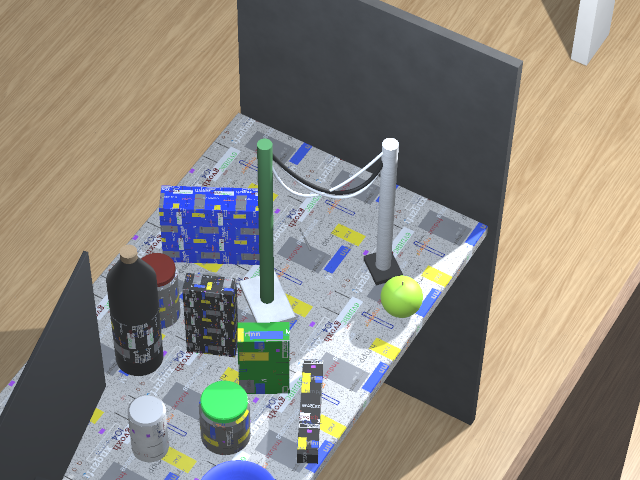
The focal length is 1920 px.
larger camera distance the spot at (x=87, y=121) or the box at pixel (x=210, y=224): spot at (x=87, y=121)
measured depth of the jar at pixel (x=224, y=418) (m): 3.31
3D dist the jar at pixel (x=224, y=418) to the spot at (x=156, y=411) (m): 0.12
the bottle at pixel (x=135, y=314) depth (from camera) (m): 3.36
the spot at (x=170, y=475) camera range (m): 3.37
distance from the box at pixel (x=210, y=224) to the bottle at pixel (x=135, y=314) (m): 0.30
